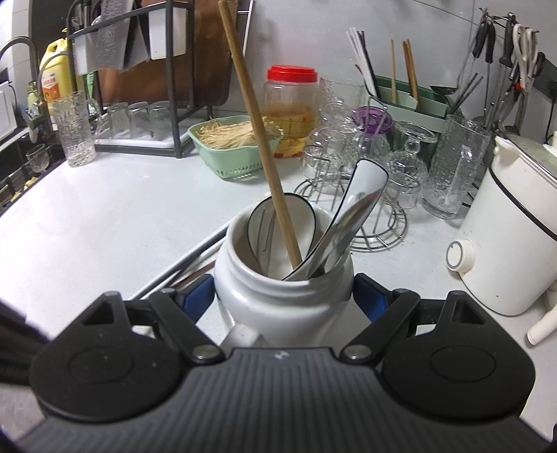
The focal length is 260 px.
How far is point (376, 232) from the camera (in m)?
0.330
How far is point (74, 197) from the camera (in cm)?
34.8
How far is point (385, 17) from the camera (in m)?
0.355
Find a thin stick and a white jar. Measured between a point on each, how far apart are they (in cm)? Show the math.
Thin stick: pixel (279, 202), depth ~ 11.9 cm
White jar: pixel (289, 313), depth ~ 10.7 cm
Gap across the image ~ 4.9 cm
Depth gap = 11.9 - 10.7 = 1.2 cm
Total distance = sqrt(gap across the image**2 + depth gap**2) = sqrt(4.9**2 + 1.2**2) = 5.0 cm
